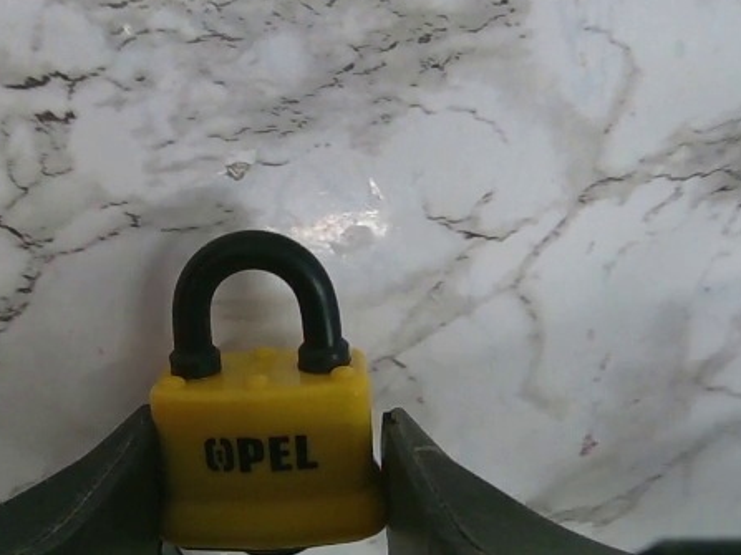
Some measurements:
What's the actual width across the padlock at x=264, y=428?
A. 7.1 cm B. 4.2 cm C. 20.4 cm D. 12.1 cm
B
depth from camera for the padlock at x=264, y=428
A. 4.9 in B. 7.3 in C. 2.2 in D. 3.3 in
A
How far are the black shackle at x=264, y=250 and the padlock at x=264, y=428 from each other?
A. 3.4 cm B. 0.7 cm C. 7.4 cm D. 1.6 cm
A
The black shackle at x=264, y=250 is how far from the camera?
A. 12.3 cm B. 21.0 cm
A
